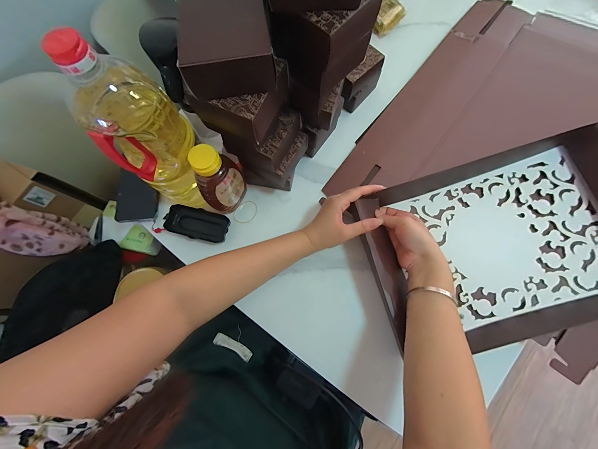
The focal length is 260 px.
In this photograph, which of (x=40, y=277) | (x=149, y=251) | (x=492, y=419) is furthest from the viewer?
(x=492, y=419)

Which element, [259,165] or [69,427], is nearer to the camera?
[69,427]

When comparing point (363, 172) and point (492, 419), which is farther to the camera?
point (492, 419)

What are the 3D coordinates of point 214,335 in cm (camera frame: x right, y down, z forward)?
(-14.1, 18.6, 43.5)

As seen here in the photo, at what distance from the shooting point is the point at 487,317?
0.413 meters

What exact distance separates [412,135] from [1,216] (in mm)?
734

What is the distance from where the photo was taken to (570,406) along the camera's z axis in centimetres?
104.0

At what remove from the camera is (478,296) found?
0.421 m

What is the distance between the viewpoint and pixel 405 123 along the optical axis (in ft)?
1.726

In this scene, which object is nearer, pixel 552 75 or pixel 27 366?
pixel 27 366

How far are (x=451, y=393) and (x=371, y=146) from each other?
40.8 centimetres

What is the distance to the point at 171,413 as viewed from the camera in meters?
0.219

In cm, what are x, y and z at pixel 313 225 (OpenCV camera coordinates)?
(2.3, 0.1, 41.7)

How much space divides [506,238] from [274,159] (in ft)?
1.319

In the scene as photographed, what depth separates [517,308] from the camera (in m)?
0.408

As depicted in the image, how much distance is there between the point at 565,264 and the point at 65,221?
2.946 feet

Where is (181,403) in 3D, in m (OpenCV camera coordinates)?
(-0.106, 0.161, 0.234)

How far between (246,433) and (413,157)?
20.14 inches

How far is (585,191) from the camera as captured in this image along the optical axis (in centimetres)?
42.7

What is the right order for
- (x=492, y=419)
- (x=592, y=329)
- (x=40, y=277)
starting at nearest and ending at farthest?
1. (x=592, y=329)
2. (x=40, y=277)
3. (x=492, y=419)

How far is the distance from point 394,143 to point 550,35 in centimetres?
41.4

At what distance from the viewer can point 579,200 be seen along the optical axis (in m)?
0.433

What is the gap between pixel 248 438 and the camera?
12.55 inches
